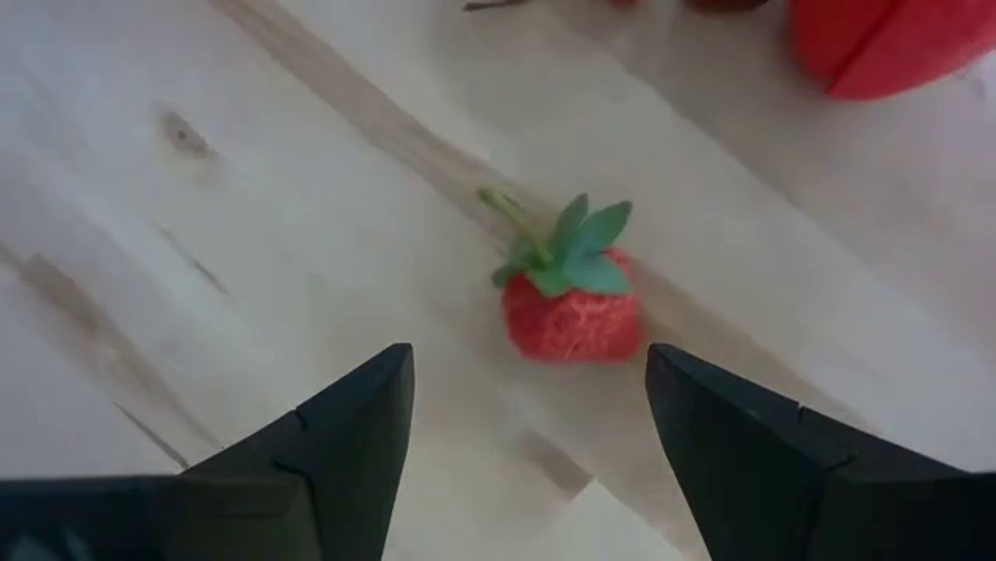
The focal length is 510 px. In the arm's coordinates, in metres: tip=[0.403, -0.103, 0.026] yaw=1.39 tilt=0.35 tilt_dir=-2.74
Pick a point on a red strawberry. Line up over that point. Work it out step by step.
Red strawberry: pixel (571, 317)
Where the gripper would land: (546, 359)
Gap right in the picture ≈ 0.005 m
Gap up in the picture ≈ 0.010 m
Picture right, in the arm's axes = (cos(yaw), sin(yaw)) = (cos(1.39), sin(1.39)) = (0.180, 0.984)
Picture up, in the arm's axes = (-sin(yaw), cos(yaw)) = (-0.984, 0.180)
Move = gap right × picture right + gap up × picture up = 0.005 × (0.180, 0.984) + 0.010 × (-0.984, 0.180) = (-0.009, 0.007) m
Goal = tip + move = (0.403, -0.103) + (-0.009, 0.007) = (0.394, -0.096) m
Length of the move = √((-0.009)² + 0.007²) = 0.011 m
Lined up already (within 0.02 m)? 0.011 < 0.02, so yes
